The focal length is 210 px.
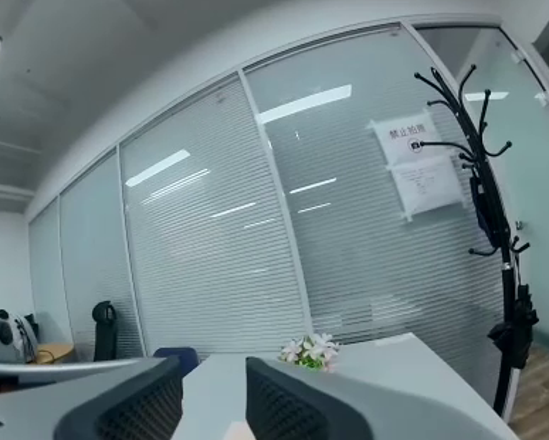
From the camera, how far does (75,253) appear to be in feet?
4.370

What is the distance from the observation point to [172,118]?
1303 mm

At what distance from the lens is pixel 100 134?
1.496 meters

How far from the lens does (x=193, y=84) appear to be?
4.286ft

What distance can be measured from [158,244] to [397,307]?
51.29 inches

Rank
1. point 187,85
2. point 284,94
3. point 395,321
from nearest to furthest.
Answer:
point 395,321, point 284,94, point 187,85

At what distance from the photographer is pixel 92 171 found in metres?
1.438

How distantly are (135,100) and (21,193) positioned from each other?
2223 millimetres

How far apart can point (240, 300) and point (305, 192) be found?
61.0 cm

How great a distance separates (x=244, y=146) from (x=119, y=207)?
38.94 inches

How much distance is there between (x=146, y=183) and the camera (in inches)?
49.42

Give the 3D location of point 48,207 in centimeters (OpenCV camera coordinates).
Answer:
(-250.5, -25.3, 158.6)

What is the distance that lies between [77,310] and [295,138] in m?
2.160

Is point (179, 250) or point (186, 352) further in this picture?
point (179, 250)

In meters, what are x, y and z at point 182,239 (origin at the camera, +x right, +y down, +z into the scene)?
(-0.516, 0.101, 1.127)

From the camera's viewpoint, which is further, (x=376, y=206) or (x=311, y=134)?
(x=311, y=134)

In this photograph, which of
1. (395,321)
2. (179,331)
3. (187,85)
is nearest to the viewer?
(395,321)

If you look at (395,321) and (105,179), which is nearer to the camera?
(395,321)

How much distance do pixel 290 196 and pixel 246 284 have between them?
0.476m

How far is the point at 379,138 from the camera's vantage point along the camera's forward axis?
3.265 ft

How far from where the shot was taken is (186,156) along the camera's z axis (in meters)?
1.217

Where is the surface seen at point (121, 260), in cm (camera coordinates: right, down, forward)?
(-104.2, 25.8, 119.6)

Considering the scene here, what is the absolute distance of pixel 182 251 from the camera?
1113 mm
